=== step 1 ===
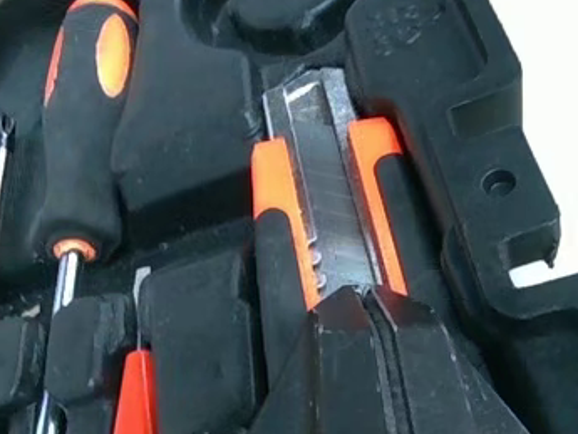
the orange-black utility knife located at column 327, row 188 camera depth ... 5 in
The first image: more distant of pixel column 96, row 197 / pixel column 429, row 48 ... pixel column 96, row 197
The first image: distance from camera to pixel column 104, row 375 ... 5 in
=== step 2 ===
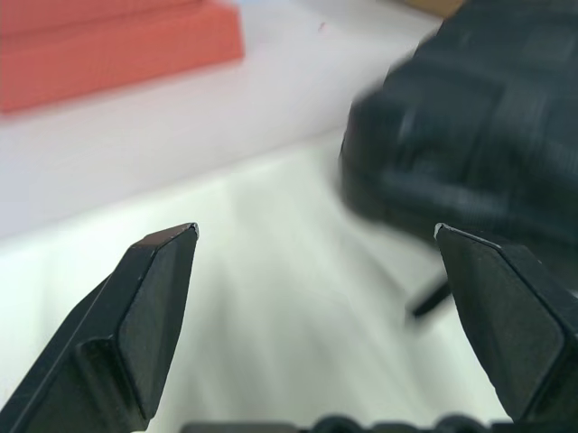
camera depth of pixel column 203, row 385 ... 5 in
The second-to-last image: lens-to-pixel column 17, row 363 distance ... 5 in
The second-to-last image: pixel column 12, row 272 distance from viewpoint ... 6 in
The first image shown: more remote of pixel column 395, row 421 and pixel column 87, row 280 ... pixel column 87, row 280
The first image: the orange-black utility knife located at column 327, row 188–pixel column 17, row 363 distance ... 3 in
